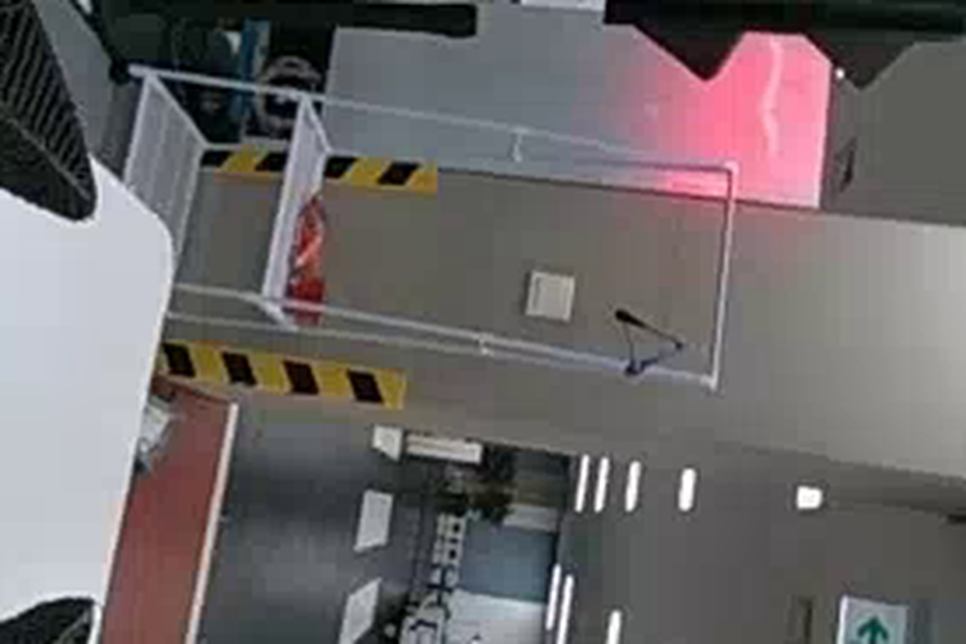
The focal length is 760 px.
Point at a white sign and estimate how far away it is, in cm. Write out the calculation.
Position in the image: (873, 621)
Edge pixels: (837, 627), (909, 639)
Apparent size = √((909 - 837)² + (639 - 627)²) = 73 px
Real size ≈ 24.9 cm
Depth = focal length · real size / apparent size = 760 · 24.9 / 73 = 259.2 cm
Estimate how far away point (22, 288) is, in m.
0.409
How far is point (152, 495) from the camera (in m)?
2.511
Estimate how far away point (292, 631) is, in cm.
473.6
